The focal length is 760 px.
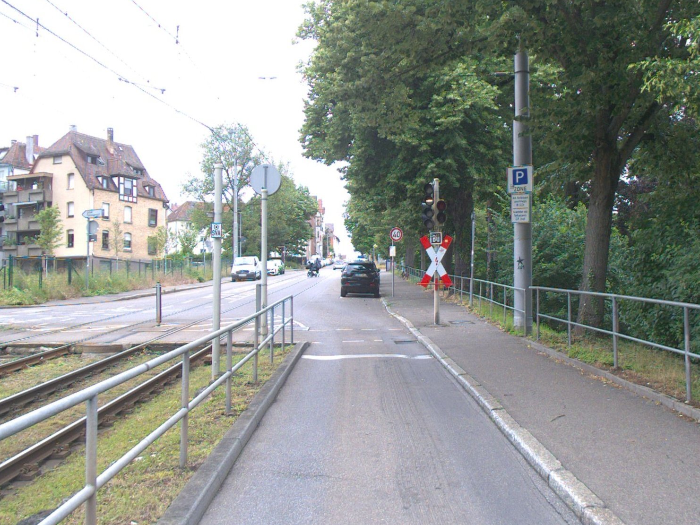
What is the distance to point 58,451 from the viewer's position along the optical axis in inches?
322

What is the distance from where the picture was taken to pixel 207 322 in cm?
2213

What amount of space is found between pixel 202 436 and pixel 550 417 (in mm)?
3309

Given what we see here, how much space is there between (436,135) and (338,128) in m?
3.99

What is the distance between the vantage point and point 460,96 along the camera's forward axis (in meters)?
24.0

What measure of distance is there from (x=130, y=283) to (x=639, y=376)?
116 ft

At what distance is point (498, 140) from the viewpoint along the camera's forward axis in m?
26.1

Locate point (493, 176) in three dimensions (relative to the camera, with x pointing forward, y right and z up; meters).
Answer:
(25.98, 4.90, 2.79)

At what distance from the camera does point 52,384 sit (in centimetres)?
1190

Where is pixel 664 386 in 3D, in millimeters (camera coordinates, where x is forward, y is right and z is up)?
(8113, 3388, -1270)

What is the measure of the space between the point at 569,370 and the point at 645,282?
320 centimetres

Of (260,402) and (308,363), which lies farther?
(308,363)

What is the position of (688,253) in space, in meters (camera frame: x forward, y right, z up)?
(9.74, 4.39, 0.11)

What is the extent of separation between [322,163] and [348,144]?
2.88 meters

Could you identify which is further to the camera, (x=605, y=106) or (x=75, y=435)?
(x=605, y=106)

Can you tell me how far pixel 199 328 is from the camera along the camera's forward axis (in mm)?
20209

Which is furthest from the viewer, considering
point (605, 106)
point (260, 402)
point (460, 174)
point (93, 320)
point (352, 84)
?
point (460, 174)

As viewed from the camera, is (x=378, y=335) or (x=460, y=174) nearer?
(x=378, y=335)

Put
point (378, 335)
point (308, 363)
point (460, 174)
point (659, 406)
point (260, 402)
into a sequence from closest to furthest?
point (659, 406), point (260, 402), point (308, 363), point (378, 335), point (460, 174)

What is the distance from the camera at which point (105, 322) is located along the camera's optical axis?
22.4 metres

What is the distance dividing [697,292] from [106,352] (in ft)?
37.2

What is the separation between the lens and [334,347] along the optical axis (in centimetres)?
1555

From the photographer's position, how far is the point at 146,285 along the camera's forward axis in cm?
4270
